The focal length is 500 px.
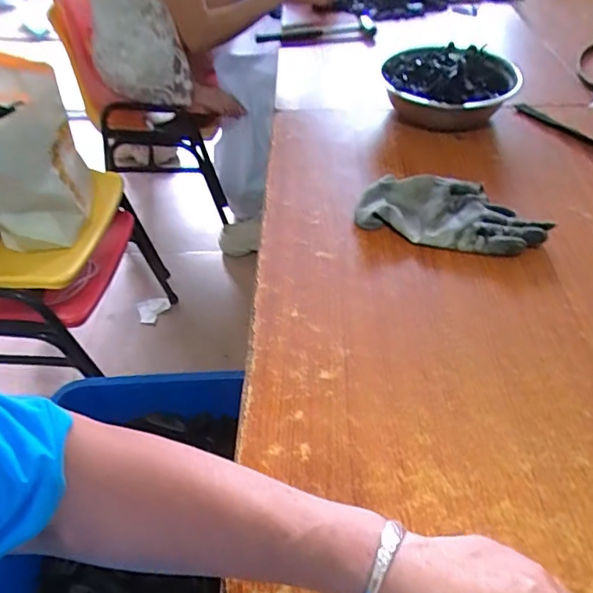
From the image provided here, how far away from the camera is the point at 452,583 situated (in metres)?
0.26

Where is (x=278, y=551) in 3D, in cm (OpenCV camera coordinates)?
(-1.0, 13.8, 27.2)

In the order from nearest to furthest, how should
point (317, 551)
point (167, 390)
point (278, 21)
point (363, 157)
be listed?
1. point (317, 551)
2. point (363, 157)
3. point (167, 390)
4. point (278, 21)

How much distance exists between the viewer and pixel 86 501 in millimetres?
280

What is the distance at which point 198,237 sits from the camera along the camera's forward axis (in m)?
1.57

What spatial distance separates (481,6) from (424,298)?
95.9cm

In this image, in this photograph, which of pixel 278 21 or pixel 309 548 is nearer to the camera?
pixel 309 548

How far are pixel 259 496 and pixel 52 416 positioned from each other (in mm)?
129

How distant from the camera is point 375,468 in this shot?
1.258 feet

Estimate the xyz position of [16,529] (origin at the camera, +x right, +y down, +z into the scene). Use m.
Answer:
(-0.147, 0.122, 0.263)

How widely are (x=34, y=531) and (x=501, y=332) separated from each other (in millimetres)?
404

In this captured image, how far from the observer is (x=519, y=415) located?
0.41 m

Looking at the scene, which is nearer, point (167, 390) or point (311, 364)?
point (311, 364)

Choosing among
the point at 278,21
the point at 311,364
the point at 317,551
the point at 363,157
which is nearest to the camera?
the point at 317,551

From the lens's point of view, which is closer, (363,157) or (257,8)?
(363,157)

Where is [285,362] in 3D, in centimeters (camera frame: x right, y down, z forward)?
(-1.0, 6.0, 45.2)

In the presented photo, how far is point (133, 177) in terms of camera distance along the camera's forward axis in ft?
4.75

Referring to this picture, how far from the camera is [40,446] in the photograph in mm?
269

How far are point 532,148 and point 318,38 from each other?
52.5cm

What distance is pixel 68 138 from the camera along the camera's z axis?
0.83 m

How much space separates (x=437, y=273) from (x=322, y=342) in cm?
15.4

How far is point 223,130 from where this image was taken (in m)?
1.39

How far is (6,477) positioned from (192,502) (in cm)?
9.5
